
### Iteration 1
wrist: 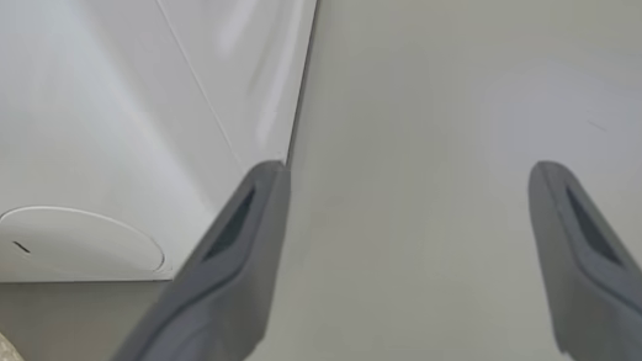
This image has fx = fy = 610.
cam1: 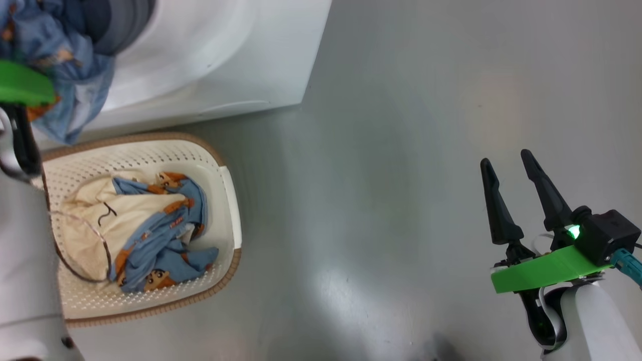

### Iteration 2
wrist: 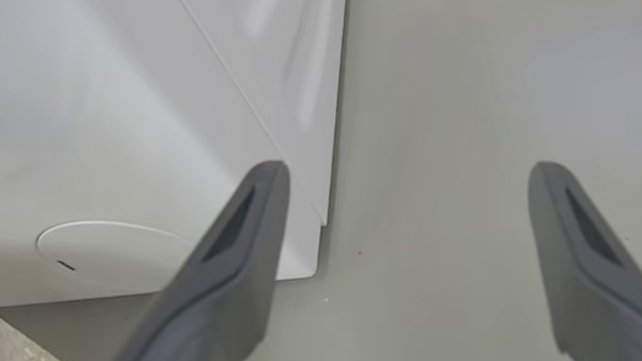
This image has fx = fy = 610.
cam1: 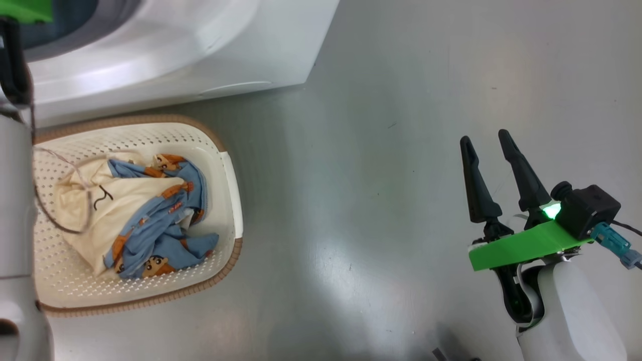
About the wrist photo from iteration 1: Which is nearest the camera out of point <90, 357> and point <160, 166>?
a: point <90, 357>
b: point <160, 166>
b
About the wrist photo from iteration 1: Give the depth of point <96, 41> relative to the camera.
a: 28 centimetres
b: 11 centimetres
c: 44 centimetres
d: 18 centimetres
a
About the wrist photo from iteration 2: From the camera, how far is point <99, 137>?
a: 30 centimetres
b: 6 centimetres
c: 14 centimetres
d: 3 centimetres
a
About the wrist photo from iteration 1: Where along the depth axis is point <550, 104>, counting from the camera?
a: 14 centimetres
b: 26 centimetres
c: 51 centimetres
c
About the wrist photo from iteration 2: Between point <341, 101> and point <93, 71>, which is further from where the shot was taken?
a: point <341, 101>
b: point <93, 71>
a
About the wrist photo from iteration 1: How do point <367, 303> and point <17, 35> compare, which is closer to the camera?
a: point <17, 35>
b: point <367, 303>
a
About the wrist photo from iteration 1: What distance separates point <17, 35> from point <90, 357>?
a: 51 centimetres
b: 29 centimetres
b
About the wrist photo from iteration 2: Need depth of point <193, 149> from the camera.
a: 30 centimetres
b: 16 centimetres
a
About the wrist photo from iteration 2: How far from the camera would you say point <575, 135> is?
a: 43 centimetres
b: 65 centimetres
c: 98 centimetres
a
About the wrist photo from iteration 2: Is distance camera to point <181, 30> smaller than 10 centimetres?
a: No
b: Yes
a
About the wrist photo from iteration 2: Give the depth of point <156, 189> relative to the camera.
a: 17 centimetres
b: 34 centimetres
b
